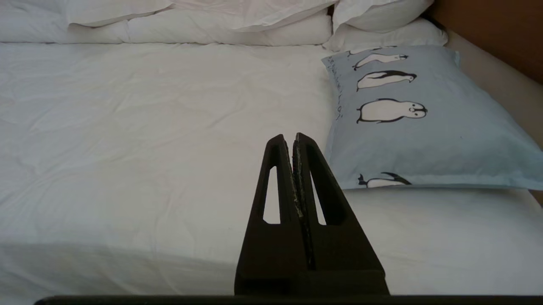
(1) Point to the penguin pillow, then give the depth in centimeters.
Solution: (x=424, y=126), 45.6 centimetres
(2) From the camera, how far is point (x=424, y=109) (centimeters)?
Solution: roughly 47.5 centimetres
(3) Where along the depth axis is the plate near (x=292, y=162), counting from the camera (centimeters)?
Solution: plate not visible
